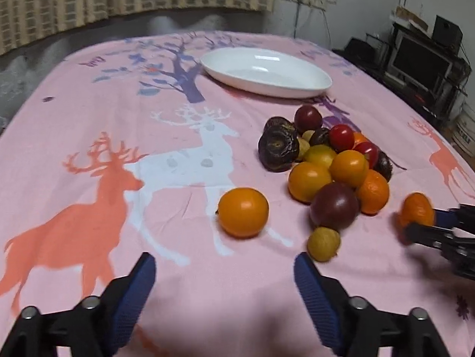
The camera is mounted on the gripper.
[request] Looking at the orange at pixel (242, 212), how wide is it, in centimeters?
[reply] Around 3.8 cm across.
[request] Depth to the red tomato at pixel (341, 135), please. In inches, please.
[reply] Looks like 8.4 in.
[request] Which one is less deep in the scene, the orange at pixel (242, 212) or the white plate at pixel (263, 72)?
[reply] The orange sits closer.
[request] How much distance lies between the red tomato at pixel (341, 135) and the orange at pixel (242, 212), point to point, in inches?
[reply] Approximately 5.5 in.
